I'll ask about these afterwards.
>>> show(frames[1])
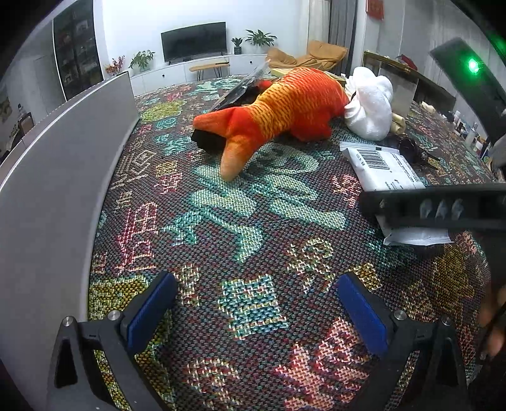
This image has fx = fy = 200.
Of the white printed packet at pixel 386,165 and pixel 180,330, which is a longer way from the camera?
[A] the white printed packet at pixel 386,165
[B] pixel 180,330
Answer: A
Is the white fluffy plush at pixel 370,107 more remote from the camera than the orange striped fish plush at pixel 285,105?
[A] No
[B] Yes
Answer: B
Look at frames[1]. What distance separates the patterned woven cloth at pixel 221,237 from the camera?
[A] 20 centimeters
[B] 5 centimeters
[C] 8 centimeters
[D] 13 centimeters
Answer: D
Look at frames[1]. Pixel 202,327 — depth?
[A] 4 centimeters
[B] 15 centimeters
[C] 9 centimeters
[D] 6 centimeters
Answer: C
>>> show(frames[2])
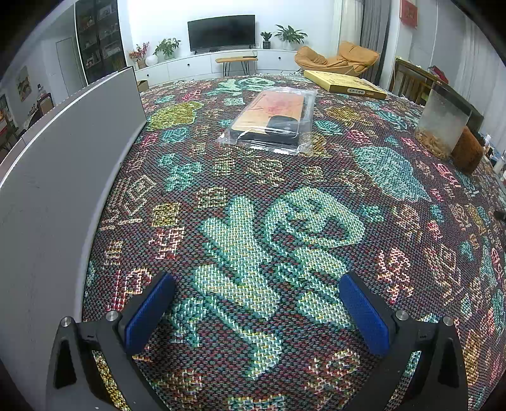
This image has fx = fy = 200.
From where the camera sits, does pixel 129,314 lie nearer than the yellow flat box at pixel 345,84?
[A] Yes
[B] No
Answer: A
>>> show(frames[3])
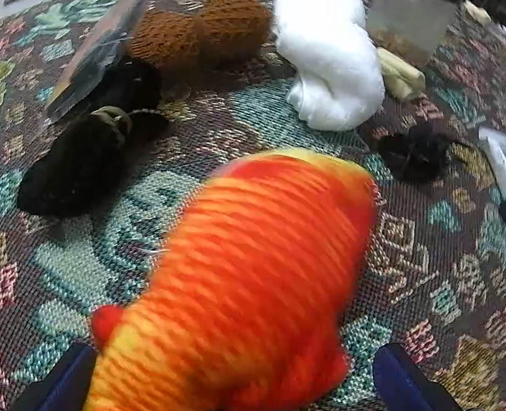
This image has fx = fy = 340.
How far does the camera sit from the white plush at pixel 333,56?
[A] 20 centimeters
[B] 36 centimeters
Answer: A
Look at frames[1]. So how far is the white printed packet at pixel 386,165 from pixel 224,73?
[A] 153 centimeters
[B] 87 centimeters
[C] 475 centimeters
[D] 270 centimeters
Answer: D
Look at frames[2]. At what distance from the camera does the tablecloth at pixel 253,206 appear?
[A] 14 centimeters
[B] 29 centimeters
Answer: A
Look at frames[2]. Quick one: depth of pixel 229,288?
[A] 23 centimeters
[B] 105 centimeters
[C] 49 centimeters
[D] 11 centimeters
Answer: D
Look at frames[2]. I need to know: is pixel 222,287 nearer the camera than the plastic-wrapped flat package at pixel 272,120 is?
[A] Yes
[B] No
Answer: A
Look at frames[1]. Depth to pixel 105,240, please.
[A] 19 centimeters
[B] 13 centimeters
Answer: B
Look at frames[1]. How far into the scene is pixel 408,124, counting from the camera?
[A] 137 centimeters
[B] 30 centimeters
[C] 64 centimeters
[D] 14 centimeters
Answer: B
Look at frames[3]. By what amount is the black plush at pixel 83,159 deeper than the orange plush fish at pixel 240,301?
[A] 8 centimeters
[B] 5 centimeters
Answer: B
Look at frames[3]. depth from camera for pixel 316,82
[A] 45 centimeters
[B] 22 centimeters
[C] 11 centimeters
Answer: B
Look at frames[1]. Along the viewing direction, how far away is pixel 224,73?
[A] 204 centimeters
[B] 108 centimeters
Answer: A
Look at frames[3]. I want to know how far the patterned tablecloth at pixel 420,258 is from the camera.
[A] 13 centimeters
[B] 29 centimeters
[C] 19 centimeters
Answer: C
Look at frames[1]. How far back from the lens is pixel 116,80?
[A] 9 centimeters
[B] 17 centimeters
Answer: B
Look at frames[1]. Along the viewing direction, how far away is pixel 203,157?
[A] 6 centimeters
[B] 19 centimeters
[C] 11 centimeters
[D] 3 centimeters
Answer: B
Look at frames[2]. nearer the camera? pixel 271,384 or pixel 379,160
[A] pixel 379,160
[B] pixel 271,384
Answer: B
